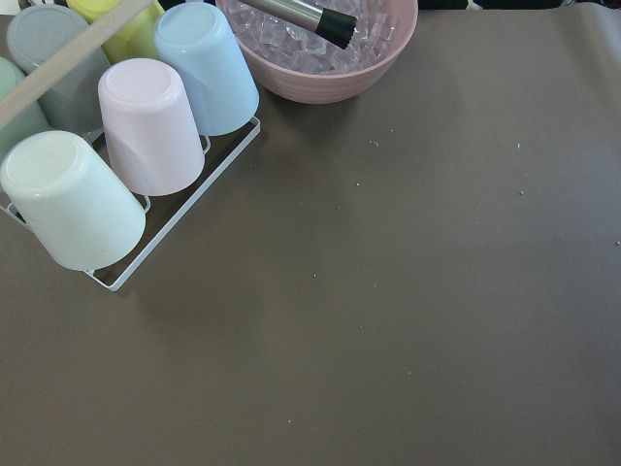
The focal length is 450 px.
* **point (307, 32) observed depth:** 0.46m
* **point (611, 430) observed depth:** 0.41m
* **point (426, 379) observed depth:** 0.41m
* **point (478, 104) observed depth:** 0.53m
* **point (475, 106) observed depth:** 0.52m
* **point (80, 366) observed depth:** 0.39m
